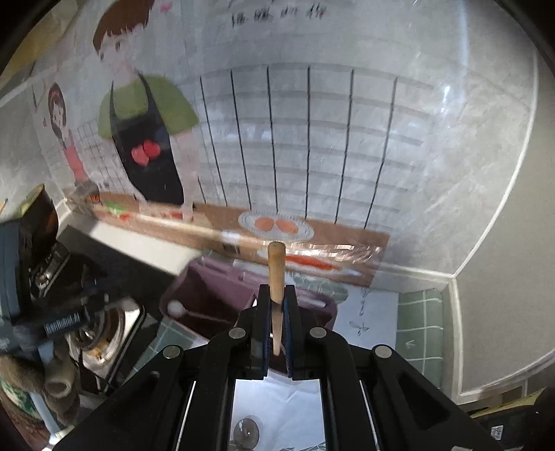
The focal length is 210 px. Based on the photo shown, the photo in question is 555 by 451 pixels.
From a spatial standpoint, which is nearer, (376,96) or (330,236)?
(376,96)

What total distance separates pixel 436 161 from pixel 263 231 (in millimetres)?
258

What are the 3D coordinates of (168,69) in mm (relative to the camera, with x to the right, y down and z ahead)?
(-131, -201, 175)

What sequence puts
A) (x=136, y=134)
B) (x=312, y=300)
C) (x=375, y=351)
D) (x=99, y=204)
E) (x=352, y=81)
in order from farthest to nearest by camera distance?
(x=99, y=204), (x=136, y=134), (x=312, y=300), (x=352, y=81), (x=375, y=351)

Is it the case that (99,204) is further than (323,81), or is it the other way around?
(99,204)

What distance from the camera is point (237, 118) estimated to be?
0.210 m

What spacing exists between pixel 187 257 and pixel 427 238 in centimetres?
41.4

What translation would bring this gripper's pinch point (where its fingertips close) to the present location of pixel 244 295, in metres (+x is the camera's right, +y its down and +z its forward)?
(-0.039, 0.034, 0.117)

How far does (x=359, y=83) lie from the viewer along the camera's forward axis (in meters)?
0.147

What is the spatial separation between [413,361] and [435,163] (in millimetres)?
261

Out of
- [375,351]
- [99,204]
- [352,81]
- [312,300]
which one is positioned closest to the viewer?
[375,351]

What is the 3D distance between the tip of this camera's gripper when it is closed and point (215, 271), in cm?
14.4

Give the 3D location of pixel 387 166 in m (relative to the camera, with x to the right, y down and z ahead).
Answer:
(0.117, -0.073, 0.196)

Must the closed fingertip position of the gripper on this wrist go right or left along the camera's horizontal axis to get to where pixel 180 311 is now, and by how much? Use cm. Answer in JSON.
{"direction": "left", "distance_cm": 11.4}

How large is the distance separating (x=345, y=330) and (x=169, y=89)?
0.408 m

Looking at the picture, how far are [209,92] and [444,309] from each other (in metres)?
0.445

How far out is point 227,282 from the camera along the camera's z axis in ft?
0.808

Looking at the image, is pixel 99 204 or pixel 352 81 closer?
pixel 352 81

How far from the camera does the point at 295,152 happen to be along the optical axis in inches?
8.73

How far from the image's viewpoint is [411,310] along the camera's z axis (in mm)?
275

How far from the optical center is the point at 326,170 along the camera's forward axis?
0.740 ft

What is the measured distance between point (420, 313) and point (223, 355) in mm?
324

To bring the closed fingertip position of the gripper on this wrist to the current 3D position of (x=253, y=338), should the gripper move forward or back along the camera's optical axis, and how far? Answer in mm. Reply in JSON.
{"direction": "back", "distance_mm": 56}

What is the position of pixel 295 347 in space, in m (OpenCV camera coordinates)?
(0.007, 0.041, 0.071)

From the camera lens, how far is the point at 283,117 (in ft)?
0.642

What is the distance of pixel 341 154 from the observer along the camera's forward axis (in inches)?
8.09

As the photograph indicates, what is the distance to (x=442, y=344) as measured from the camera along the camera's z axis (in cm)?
21.2
